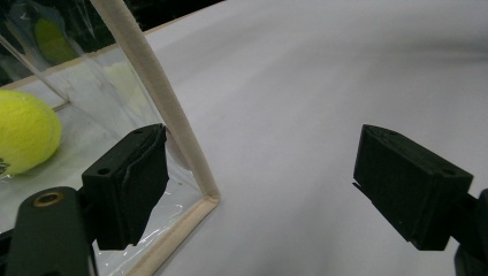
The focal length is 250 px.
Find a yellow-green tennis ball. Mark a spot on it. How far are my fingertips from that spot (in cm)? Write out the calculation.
Where the fingertips would meet: pixel (266, 142), depth ≈ 11.2 cm
Yellow-green tennis ball: pixel (29, 120), depth ≈ 19.3 cm
Forward = object depth - fingertip depth = 19.3 - 11.2 = 8.1 cm
Right of the fingertips ≈ -17.7 cm
Down from the fingertips ≈ -1.6 cm
Total distance = sqrt(forward^2 + right^2 + down^2) = sqrt(8.1^2 + (-17.7)^2 + (-1.6)^2) = 19.5 cm
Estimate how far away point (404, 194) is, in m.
0.07
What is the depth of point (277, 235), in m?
0.15
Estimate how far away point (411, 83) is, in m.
0.26
